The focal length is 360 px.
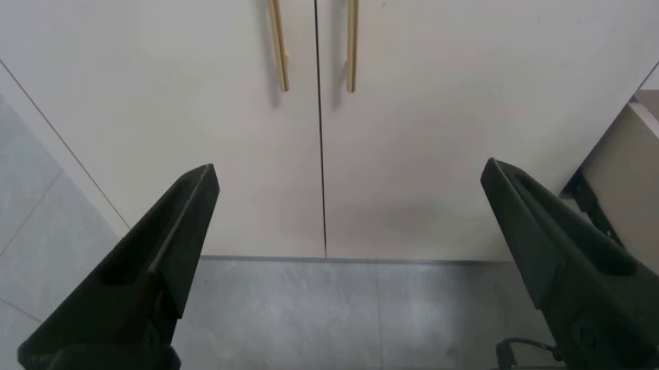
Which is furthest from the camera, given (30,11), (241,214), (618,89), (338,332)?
(338,332)

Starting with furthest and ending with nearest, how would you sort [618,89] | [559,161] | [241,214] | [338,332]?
[338,332] → [241,214] → [559,161] → [618,89]

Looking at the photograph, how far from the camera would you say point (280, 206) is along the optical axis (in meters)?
0.62

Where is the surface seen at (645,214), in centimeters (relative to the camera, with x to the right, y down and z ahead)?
(40.7, 3.8, 47.1)

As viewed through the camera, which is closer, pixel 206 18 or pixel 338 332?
pixel 206 18

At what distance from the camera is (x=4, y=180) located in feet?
1.58

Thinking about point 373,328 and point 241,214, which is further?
point 373,328

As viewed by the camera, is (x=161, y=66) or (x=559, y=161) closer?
(x=161, y=66)

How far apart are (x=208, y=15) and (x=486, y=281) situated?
789 mm

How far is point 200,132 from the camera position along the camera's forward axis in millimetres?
494

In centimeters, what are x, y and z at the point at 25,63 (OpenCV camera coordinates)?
(-35.0, -14.0, 41.1)

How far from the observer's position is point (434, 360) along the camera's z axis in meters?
0.73

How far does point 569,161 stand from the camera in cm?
55.0

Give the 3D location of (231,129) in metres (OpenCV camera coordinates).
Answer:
(-0.132, -0.075, 0.490)

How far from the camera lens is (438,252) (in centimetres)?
74.5

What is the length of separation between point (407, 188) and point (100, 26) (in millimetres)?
459

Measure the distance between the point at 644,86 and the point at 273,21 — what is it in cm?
45.1

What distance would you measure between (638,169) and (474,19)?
1.036 feet

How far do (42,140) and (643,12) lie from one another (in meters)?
0.74

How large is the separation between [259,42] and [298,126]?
12.5 centimetres

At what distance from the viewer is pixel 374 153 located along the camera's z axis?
0.53 m

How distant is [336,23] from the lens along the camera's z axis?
38.2cm

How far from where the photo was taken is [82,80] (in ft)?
1.41
